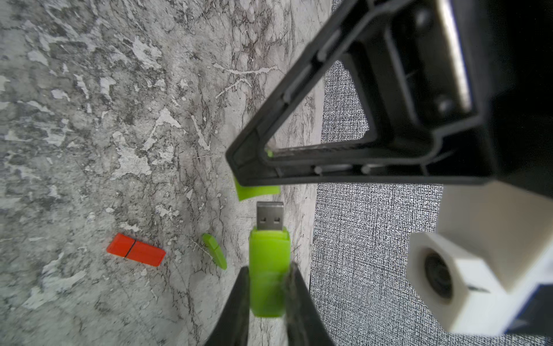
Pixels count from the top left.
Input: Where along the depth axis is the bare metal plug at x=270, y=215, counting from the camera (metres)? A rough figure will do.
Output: 0.09 metres.
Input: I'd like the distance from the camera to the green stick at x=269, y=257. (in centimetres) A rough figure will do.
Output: 8 centimetres.
